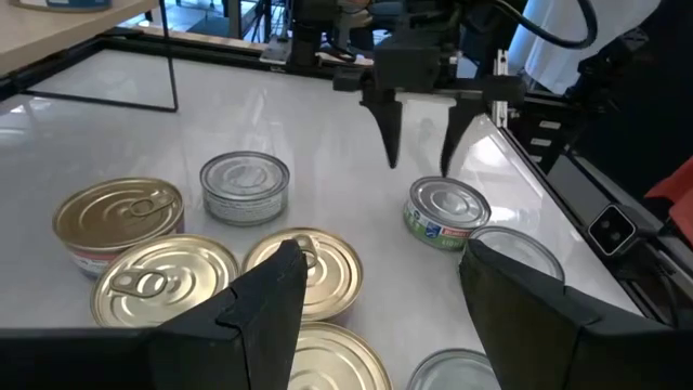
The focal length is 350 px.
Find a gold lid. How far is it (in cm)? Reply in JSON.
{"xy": [167, 275], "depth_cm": 22.9}
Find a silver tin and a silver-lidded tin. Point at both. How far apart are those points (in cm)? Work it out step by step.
Silver tin: at (509, 242), depth ≈ 32.8 cm
Silver-lidded tin: at (244, 177), depth ≈ 34.7 cm
Offset across the image ≈ 26.2 cm
Depth offset = 34.7 - 32.8 = 1.9 cm
Total distance = sqrt(offset across the image^2 + depth offset^2) = sqrt(26.2^2 + 1.9^2) = 26.3 cm
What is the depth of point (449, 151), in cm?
34.6
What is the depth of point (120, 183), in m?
0.292
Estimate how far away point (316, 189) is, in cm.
40.4
